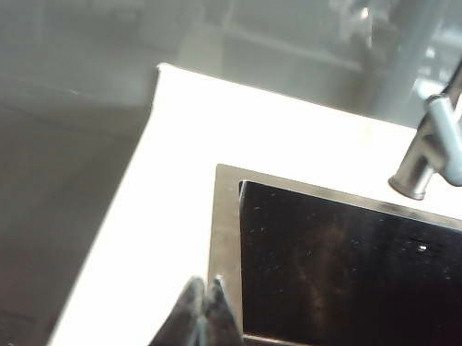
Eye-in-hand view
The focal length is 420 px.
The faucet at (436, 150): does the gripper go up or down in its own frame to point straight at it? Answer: down
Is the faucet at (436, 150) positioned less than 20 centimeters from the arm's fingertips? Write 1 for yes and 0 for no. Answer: 0
